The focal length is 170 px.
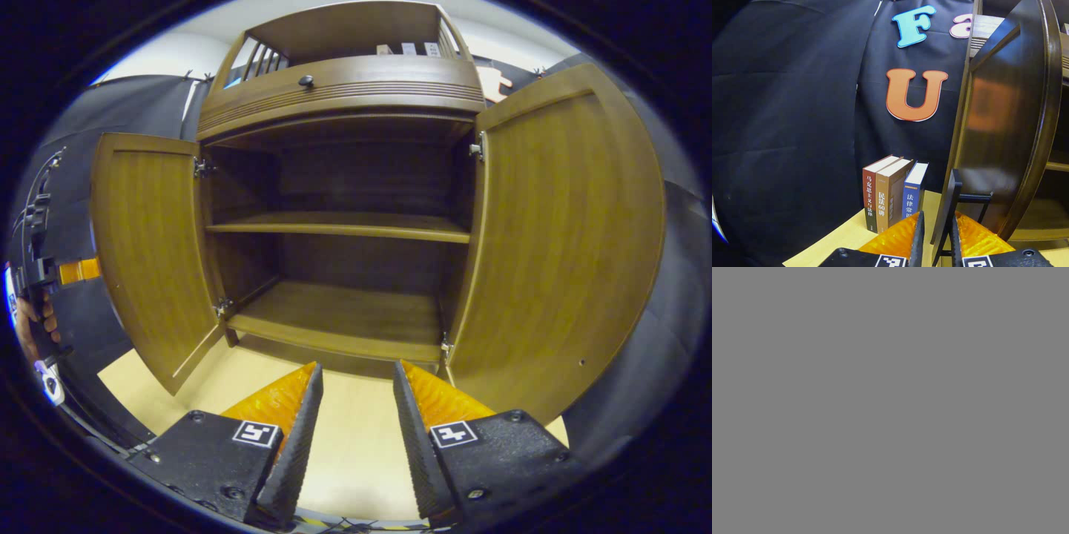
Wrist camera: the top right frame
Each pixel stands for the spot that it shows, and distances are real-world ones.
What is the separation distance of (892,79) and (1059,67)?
86.8 centimetres

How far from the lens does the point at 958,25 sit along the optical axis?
73.4 cm

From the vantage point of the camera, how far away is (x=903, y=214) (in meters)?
0.415

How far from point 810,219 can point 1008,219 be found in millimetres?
935

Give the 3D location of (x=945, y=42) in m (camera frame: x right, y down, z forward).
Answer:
(0.253, -0.568, 0.769)

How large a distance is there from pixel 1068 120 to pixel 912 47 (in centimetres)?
86.4

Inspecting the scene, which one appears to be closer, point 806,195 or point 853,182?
point 806,195

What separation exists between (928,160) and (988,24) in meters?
0.771

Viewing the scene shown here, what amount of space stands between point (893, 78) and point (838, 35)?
416 mm

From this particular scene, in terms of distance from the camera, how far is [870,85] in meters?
0.900

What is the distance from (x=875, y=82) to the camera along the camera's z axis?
2.941 feet

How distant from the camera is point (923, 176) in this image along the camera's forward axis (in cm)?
42.8

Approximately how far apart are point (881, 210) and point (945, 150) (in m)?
0.529

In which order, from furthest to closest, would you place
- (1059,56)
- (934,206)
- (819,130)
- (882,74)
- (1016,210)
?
(882,74) → (819,130) → (934,206) → (1016,210) → (1059,56)

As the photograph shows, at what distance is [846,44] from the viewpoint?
747 mm

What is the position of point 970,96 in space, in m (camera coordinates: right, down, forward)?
(0.152, -0.085, 0.299)

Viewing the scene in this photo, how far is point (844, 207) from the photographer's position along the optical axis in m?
0.896

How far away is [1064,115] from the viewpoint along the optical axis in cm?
36.8

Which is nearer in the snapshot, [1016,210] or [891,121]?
[1016,210]

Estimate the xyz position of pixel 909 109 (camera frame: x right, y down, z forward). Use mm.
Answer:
(95, -142, 873)

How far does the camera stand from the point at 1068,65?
18.2 centimetres

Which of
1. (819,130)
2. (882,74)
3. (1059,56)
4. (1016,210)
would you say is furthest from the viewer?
(882,74)

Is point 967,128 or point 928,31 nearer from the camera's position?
point 967,128
